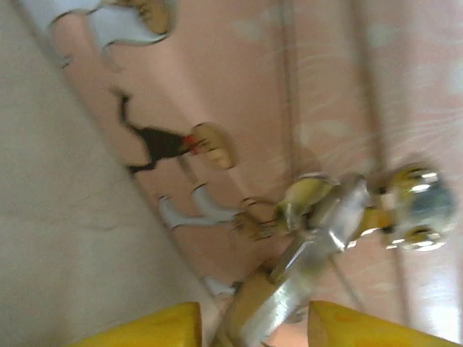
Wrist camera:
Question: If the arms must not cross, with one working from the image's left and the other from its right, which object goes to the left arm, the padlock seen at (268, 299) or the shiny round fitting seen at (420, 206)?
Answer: The padlock

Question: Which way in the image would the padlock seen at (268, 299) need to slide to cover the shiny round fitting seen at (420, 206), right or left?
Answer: Right

